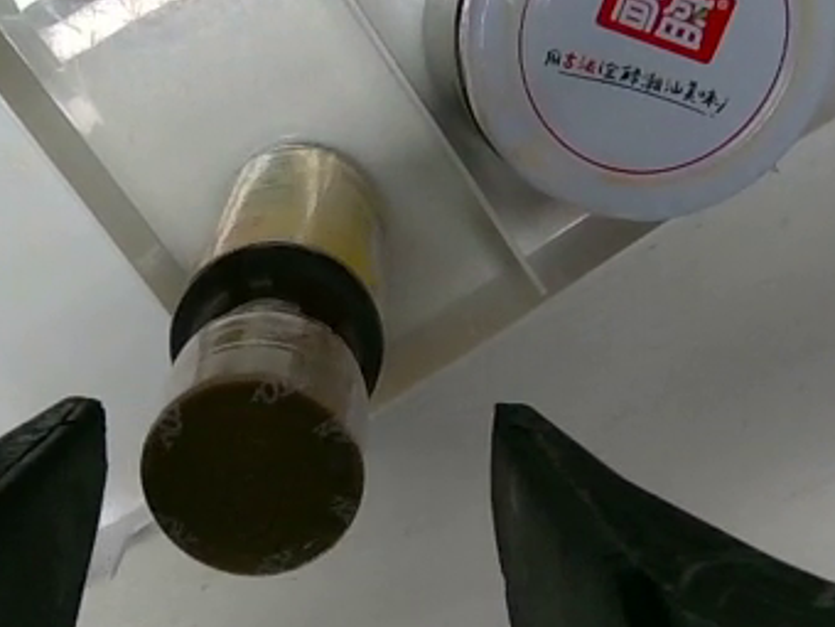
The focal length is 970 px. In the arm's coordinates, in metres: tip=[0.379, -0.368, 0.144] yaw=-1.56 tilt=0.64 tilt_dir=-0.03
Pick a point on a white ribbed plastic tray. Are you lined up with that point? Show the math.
White ribbed plastic tray: pixel (266, 23)
Going straight down, the gripper lands at: (293, 422)
Error right in the image ≈ -0.008 m
Error up in the image ≈ 0.064 m
Image right, in the arm's axes = (cos(yaw), sin(yaw)) = (cos(-1.56), sin(-1.56)) = (0.011, -1.000)
Image up, in the arm's axes = (-sin(yaw), cos(yaw)) = (1.000, 0.011)
Move = error right · image right + error up · image up = -0.008 · (0.011, -1.000) + 0.064 · (1.000, 0.011) = (0.064, 0.009) m
Target = tip + move = (0.379, -0.368) + (0.064, 0.009) = (0.443, -0.359) m
Distance to move = √(0.064² + 0.009²) = 0.065 m
Lined up (within 0.02 m)? 0.065 ≥ 0.02, so no
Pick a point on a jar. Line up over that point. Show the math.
Jar: pixel (632, 35)
Going straight down, the gripper lands at: (293, 422)
Error right in the image ≈ 0.056 m
Error up in the image ≈ 0.058 m
Image right, in the arm's axes = (cos(yaw), sin(yaw)) = (cos(-1.56), sin(-1.56)) = (0.011, -1.000)
Image up, in the arm's axes = (-sin(yaw), cos(yaw)) = (1.000, 0.011)
Move = error right · image right + error up · image up = 0.056 · (0.011, -1.000) + 0.058 · (1.000, 0.011) = (0.059, -0.055) m
Target = tip + move = (0.379, -0.368) + (0.059, -0.055) = (0.438, -0.423) m
Distance to move = √(0.059² + (-0.055)²) = 0.081 m
Lined up before moving (within 0.02 m)? 0.081 ≥ 0.02, so no
